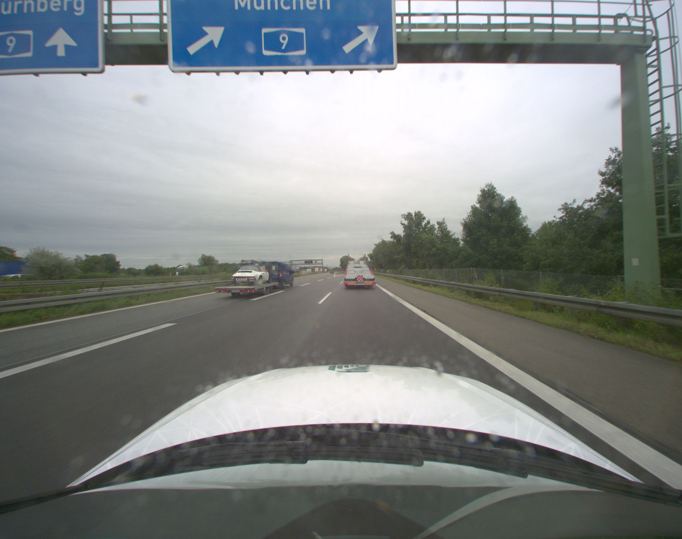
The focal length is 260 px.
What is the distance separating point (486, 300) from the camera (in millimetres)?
10921

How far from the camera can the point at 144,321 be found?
768cm

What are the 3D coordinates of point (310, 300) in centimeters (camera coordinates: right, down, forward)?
(-179, 159, 1282)

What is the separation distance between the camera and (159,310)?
31.5 ft

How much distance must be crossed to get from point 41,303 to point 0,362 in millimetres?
5554

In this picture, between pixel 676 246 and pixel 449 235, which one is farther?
pixel 449 235

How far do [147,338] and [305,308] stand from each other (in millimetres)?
5159

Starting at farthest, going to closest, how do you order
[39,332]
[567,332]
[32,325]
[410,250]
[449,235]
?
[410,250], [449,235], [32,325], [39,332], [567,332]

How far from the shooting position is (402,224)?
44565 millimetres

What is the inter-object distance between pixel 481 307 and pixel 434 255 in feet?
105

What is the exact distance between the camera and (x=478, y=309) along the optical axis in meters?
9.42

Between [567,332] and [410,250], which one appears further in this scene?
[410,250]

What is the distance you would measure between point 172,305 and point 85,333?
4.82 m

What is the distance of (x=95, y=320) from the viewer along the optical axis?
25.5 feet

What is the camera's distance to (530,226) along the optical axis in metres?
29.4

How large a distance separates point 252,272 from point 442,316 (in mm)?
10874

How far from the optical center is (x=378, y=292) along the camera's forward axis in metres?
17.2

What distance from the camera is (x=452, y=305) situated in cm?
1029

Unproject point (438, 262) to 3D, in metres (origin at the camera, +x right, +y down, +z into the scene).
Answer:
(13.39, -0.76, 36.86)

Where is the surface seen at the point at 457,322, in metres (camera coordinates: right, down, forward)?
(3.13, 1.50, 7.15)

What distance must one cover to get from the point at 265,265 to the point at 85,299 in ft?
35.1

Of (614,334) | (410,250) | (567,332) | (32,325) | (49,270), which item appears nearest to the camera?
(614,334)

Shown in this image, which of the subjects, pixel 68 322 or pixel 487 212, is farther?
pixel 487 212
